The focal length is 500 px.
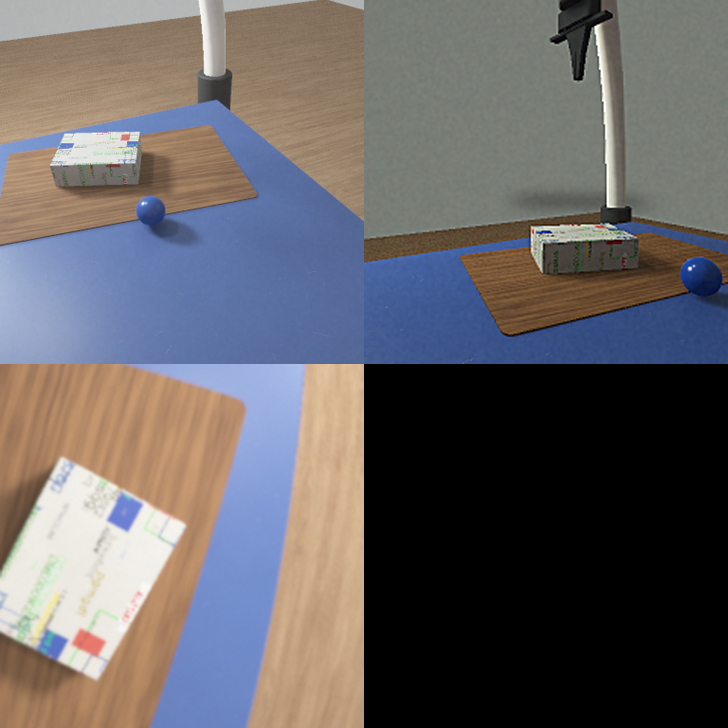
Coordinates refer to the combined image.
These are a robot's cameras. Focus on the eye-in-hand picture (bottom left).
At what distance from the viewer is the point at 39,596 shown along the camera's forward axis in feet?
1.17

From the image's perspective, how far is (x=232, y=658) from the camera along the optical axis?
43.7 centimetres

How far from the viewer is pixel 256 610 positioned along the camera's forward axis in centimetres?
43.3

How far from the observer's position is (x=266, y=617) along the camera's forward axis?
1.430 feet
